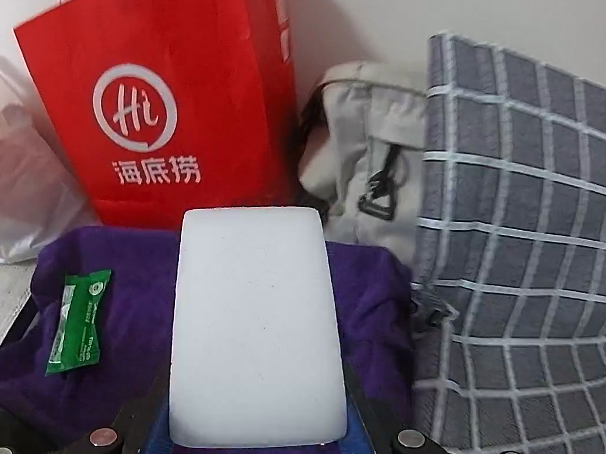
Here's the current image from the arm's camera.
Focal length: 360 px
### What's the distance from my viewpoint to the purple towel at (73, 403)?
25 cm

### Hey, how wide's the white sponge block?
5 cm

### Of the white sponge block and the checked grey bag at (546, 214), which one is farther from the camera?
the checked grey bag

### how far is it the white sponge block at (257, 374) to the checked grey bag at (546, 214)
22 cm

